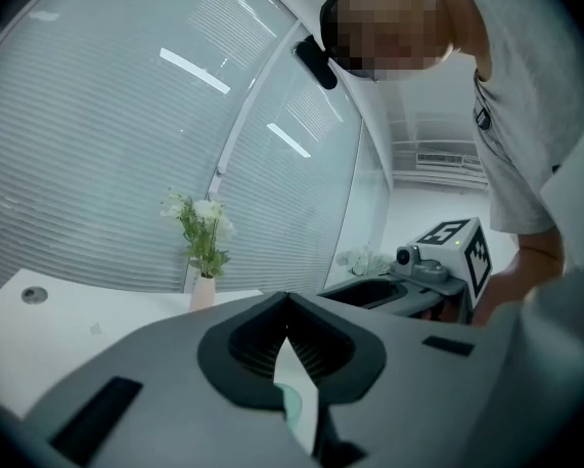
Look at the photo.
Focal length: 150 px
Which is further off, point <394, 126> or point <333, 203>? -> point <394, 126>
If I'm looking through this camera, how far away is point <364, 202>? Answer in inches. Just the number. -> 66
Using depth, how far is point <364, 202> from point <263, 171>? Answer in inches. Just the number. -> 56
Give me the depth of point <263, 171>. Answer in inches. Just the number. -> 25
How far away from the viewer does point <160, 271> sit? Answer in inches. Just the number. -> 17
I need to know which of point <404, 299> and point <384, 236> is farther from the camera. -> point <384, 236>
